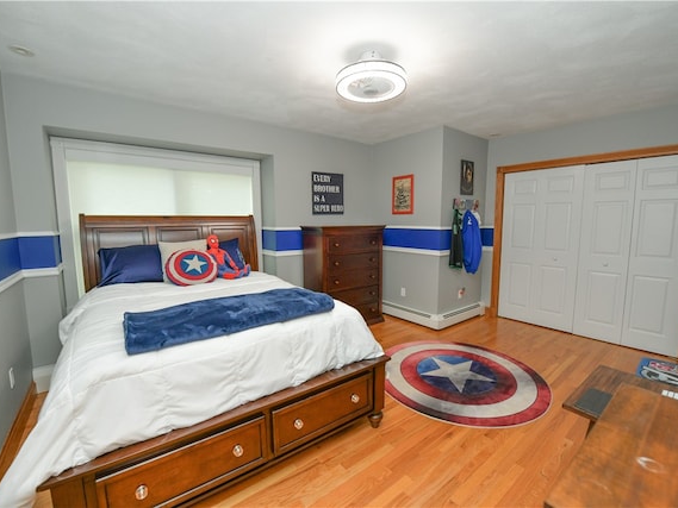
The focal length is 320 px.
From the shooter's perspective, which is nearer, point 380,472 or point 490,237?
point 380,472

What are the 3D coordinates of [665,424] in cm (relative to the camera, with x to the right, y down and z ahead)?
(93, 48, 89)

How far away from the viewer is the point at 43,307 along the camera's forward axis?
8.46 ft

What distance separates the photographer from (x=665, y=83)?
7.88 ft

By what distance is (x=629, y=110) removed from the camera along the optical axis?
2990mm

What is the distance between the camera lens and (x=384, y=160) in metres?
4.31

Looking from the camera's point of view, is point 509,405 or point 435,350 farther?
point 435,350

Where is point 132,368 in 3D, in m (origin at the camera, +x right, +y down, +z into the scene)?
(-0.86, 0.48, 1.35)

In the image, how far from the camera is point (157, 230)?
3124mm

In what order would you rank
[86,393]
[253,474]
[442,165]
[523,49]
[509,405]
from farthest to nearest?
1. [442,165]
2. [509,405]
3. [523,49]
4. [253,474]
5. [86,393]

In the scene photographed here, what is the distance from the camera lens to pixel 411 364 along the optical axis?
9.52 ft

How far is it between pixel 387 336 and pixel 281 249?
1590mm

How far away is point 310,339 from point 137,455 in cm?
89

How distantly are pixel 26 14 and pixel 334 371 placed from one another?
8.26 ft

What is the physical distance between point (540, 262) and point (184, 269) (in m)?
3.89

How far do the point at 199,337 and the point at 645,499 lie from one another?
1.57 m

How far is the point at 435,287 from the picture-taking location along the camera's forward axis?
147 inches

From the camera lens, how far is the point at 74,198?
2882 millimetres

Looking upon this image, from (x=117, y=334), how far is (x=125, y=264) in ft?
4.65

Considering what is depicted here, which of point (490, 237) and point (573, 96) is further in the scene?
point (490, 237)

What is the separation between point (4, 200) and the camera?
2.20 metres

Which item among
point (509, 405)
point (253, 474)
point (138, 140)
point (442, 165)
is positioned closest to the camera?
point (253, 474)

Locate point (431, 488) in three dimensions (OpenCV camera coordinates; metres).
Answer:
(0.48, 1.20, 1.63)
